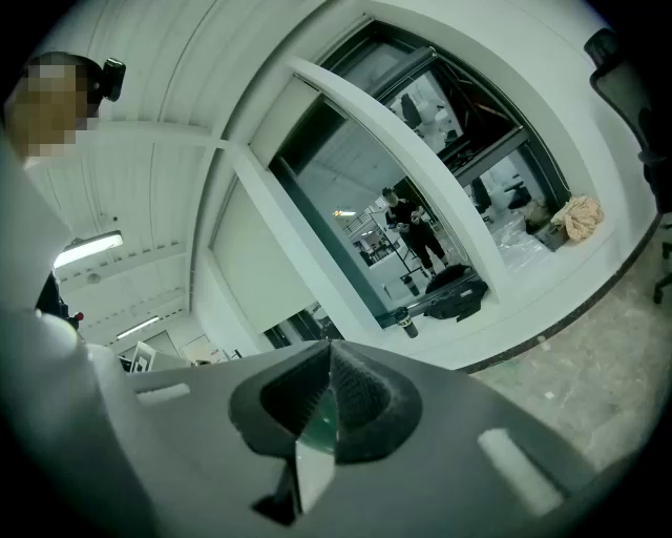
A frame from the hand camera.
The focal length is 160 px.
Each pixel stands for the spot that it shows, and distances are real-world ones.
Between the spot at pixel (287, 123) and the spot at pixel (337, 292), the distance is 128.0 cm.
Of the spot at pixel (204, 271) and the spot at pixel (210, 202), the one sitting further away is the spot at pixel (204, 271).
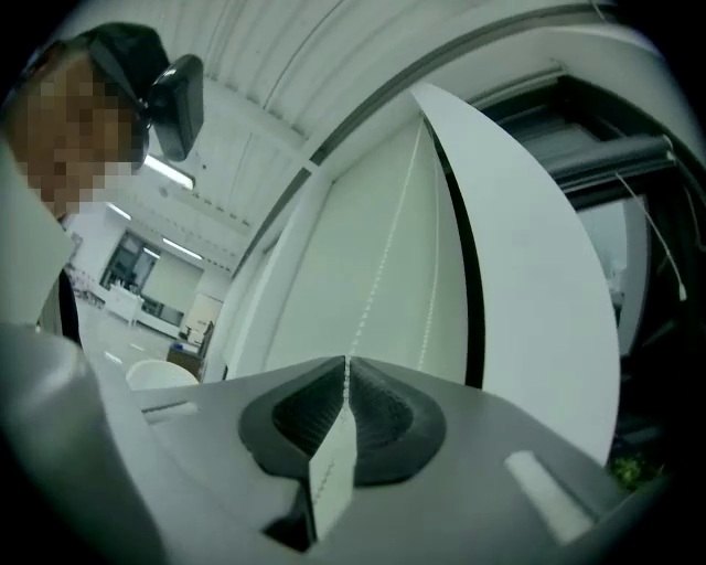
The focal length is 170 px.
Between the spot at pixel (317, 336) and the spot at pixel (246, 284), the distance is 204.8 cm.
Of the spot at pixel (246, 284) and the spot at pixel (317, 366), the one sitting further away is the spot at pixel (246, 284).
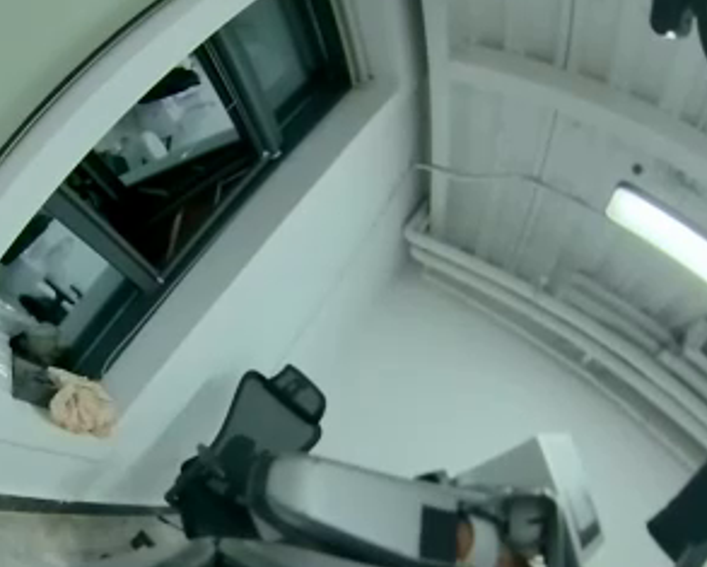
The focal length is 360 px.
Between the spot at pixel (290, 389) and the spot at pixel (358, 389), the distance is 95.6 cm.
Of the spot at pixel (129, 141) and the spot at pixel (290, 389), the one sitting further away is the spot at pixel (129, 141).
